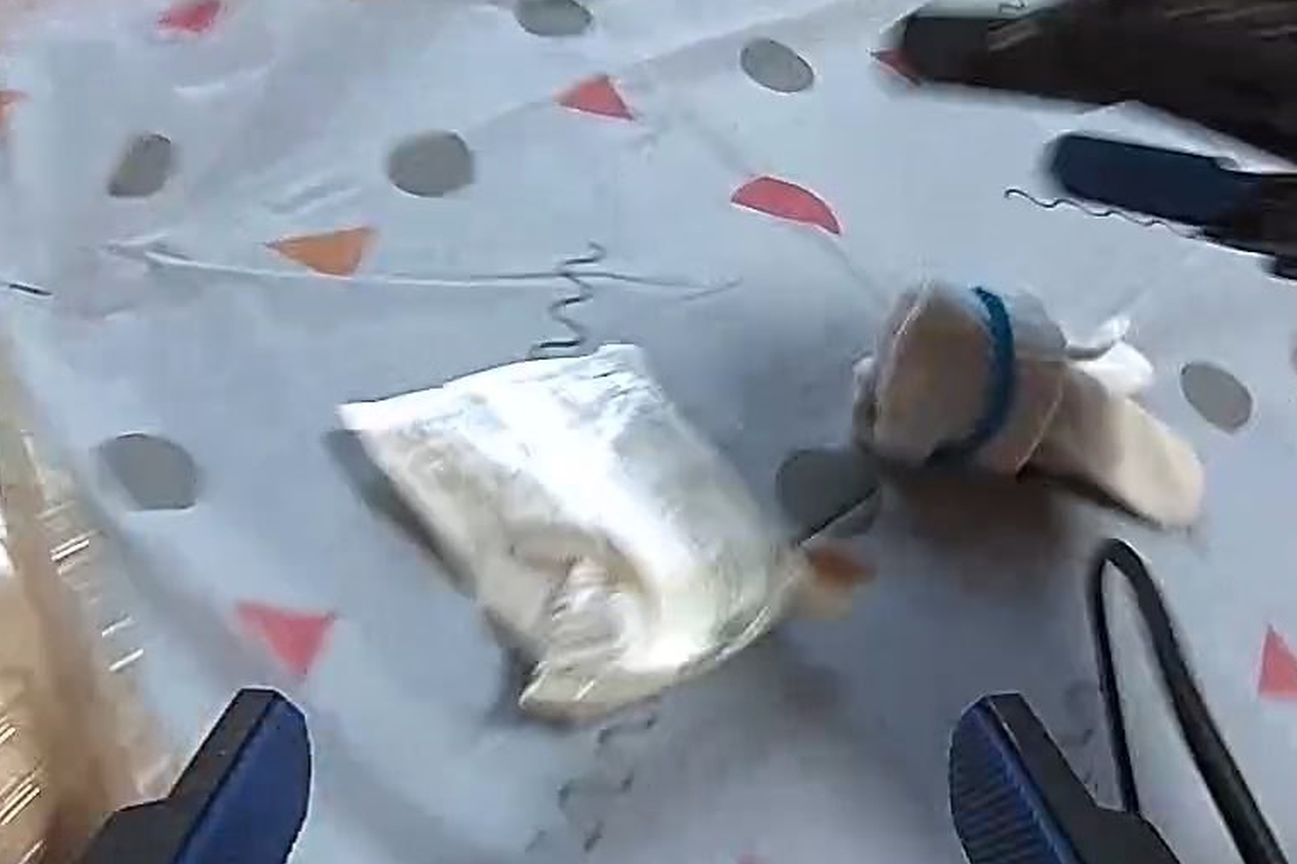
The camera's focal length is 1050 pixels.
### width of the white packet? Roughly is fine.
0.07 m

